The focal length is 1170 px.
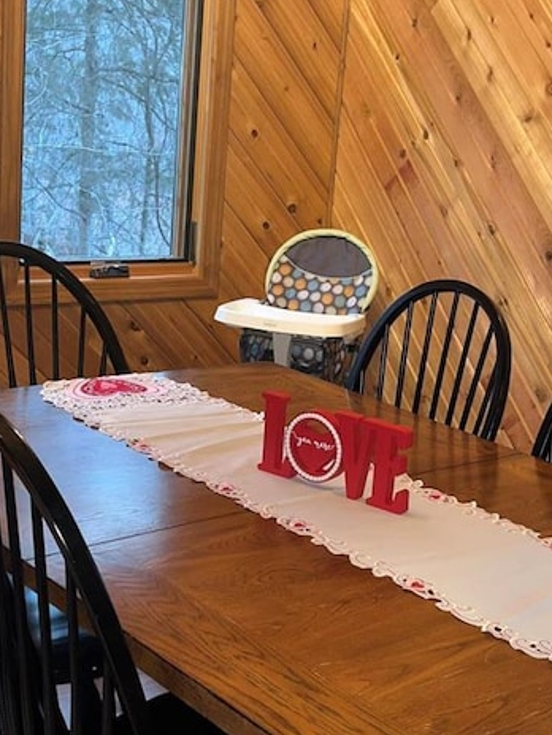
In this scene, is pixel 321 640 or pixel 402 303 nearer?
pixel 321 640

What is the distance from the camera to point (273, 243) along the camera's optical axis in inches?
172

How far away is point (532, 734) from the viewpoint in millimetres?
1325

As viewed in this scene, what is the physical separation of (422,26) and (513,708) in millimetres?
3183

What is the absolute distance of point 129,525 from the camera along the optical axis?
6.27 feet

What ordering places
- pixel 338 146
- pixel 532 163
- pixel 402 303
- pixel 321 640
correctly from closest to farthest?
pixel 321 640, pixel 402 303, pixel 532 163, pixel 338 146

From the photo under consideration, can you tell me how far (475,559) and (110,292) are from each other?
92.9 inches

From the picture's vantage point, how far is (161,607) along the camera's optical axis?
161cm

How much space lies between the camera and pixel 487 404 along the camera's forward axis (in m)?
2.77

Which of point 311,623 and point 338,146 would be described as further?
point 338,146

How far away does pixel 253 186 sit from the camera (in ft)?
14.0

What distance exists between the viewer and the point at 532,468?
237 cm

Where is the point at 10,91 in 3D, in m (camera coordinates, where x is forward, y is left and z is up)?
(3.66, 0.82, 0.85)

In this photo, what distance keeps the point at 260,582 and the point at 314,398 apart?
110 centimetres

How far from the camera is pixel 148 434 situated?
2399 mm

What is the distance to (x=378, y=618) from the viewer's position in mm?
1613

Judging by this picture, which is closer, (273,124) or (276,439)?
(276,439)

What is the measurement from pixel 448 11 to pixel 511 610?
2.86m

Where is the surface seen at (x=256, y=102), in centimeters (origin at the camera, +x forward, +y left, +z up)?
(420, 7, 95)

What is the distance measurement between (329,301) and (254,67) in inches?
34.5

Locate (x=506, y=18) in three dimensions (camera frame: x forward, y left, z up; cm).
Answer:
(383, -76, 114)

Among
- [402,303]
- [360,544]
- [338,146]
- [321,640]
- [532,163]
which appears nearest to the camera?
[321,640]

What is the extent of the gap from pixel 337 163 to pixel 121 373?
1.81 meters
